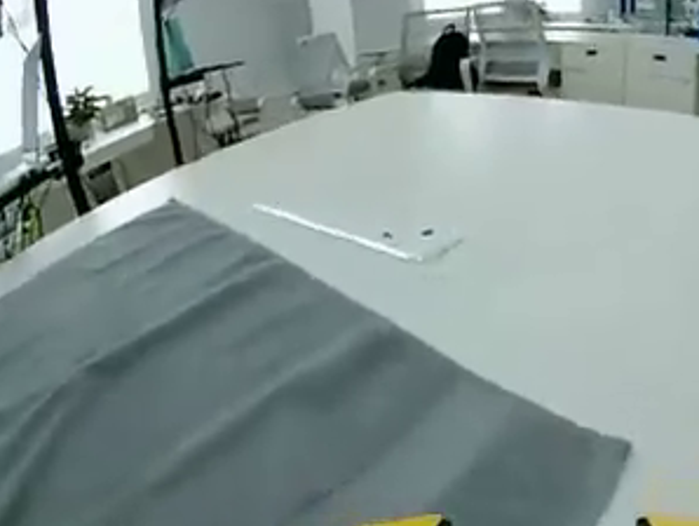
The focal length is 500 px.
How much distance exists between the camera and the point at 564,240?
36.1cm

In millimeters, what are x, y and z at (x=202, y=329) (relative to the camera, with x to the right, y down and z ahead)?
(-113, 47, 361)

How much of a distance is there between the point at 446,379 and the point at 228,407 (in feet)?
0.424

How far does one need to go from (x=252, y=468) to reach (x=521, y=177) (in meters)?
0.410

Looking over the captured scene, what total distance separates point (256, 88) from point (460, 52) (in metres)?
2.879

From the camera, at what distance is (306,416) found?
0.256m

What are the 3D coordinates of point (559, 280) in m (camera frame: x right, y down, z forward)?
(0.142, 0.011, 0.313)

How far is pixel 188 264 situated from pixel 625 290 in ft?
1.319

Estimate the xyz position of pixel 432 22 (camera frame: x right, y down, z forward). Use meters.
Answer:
(0.423, -1.527, 2.867)

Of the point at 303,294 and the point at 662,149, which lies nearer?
the point at 303,294

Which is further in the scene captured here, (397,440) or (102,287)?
(102,287)

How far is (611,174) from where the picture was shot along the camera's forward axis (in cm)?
47.0

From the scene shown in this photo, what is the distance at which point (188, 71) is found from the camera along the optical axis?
191.9 cm

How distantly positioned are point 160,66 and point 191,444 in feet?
6.714

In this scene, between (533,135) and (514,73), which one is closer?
(533,135)

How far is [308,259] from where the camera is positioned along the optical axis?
43.4 cm

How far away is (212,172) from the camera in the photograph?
0.850 meters

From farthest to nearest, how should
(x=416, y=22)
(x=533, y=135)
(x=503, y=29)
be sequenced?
(x=416, y=22)
(x=503, y=29)
(x=533, y=135)

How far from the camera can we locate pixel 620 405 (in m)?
0.203

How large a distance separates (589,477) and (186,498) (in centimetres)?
19.5

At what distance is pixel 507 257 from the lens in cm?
35.8

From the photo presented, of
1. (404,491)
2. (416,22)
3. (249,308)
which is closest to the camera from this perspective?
(404,491)

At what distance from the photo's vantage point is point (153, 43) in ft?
13.964
